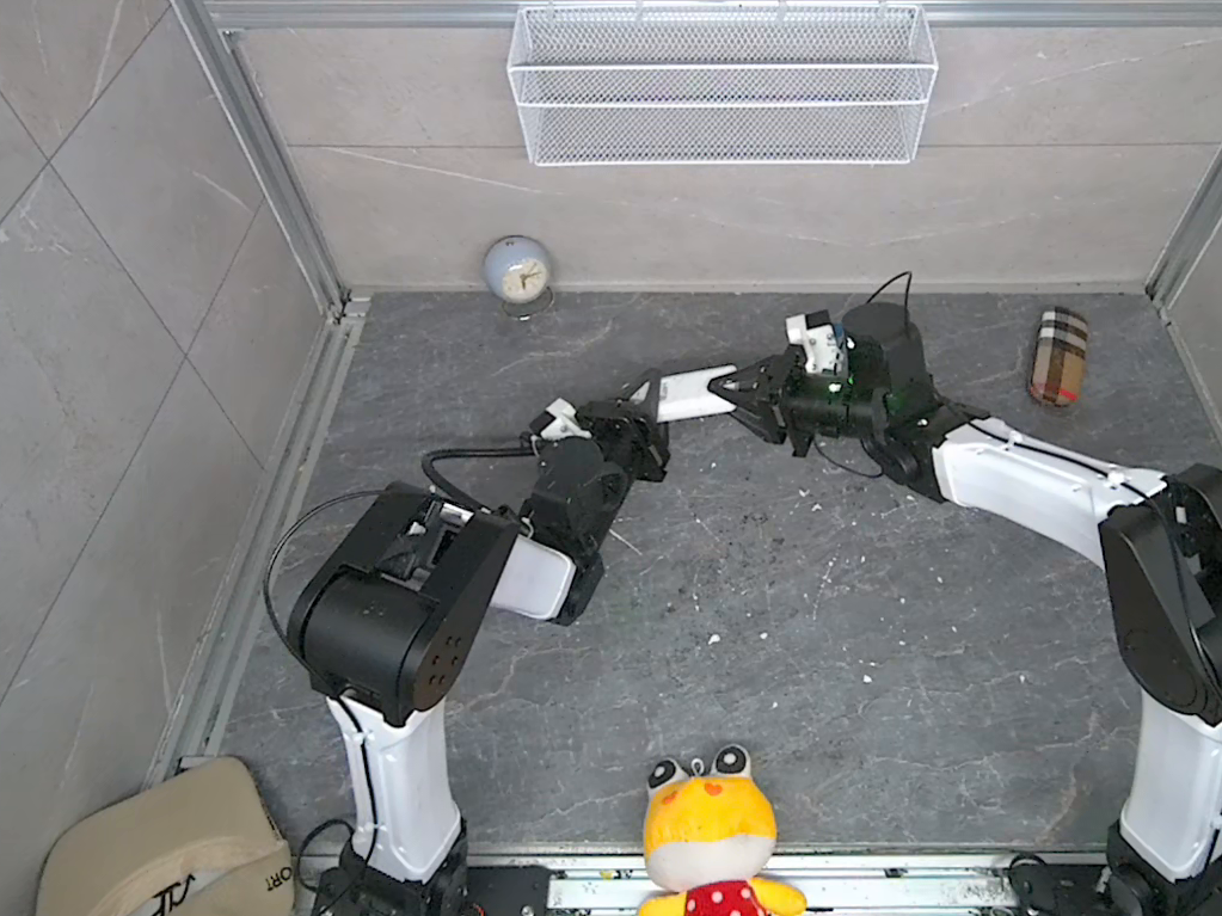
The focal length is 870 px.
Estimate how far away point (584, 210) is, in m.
1.171
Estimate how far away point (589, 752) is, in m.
0.843
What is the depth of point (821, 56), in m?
0.998
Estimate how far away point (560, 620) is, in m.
0.752
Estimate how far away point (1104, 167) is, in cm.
111.3
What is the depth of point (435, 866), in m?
0.646
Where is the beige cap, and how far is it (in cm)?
(163, 903), 75.3 cm
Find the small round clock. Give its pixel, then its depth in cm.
(517, 266), 115.6 cm
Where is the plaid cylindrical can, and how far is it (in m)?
(1057, 372), 1.098 m
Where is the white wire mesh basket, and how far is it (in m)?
(594, 94), 0.900 m
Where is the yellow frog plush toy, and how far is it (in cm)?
(710, 829), 72.3 cm
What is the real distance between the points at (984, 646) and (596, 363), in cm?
57.9
